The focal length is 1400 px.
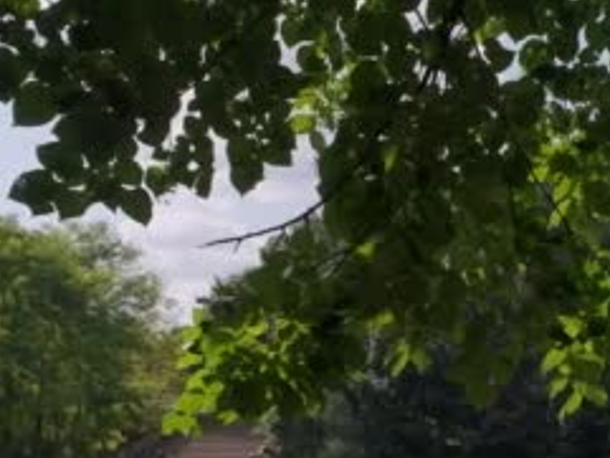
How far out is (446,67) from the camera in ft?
8.27

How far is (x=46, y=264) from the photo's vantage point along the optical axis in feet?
117

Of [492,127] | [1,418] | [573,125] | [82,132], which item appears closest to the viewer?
[82,132]

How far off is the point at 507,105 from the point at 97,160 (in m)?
0.89

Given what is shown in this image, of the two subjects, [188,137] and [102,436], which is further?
[102,436]

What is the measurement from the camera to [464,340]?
8.10 feet

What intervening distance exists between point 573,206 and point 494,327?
0.47 metres

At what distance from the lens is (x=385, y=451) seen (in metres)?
40.5

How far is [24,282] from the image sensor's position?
115ft

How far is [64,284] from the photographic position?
3584cm

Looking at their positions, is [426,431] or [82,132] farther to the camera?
[426,431]

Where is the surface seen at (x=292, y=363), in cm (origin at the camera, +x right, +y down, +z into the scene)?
(-2, 26, 268)

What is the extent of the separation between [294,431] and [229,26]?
1609 inches

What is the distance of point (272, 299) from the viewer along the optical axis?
2.55 meters

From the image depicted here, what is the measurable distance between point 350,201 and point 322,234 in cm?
29

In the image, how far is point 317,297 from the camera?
2.54m

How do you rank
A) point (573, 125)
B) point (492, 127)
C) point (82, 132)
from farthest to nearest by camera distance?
point (573, 125)
point (492, 127)
point (82, 132)

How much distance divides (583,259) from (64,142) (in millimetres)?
1209

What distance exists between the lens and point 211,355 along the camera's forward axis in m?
2.75

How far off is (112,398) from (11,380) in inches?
188

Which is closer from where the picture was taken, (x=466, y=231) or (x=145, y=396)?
(x=466, y=231)

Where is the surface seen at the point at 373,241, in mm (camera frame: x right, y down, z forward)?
(119, 22, 2431)

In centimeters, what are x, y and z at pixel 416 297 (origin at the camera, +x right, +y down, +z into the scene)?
(19, 11, 234)
